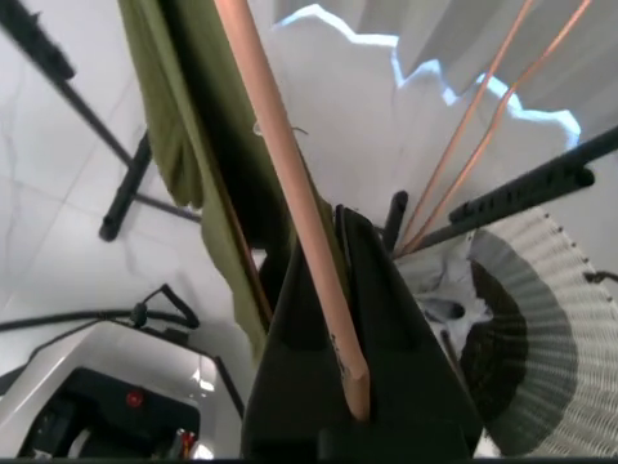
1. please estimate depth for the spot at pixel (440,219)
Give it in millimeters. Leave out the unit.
1193
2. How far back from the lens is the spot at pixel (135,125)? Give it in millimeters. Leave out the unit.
1145
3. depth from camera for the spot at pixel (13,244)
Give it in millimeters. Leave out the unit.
1044
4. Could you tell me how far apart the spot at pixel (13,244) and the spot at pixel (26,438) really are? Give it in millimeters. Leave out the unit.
521
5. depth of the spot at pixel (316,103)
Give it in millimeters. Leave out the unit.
1224
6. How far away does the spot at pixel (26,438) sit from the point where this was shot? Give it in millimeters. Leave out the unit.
746
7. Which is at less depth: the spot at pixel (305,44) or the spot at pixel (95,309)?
spot at pixel (95,309)
